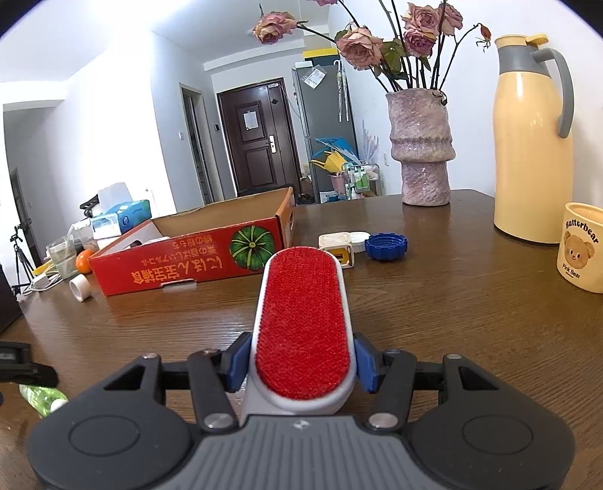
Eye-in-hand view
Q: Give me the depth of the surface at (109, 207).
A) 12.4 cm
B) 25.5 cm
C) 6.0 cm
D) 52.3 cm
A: D
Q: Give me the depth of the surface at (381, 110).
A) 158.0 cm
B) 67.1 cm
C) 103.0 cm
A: A
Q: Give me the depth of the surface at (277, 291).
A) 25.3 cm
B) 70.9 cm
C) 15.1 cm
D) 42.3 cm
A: C
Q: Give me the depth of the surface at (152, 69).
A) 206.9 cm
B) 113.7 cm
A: A
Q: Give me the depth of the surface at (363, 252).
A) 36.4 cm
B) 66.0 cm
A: A
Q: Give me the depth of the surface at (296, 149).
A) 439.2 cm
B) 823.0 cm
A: A
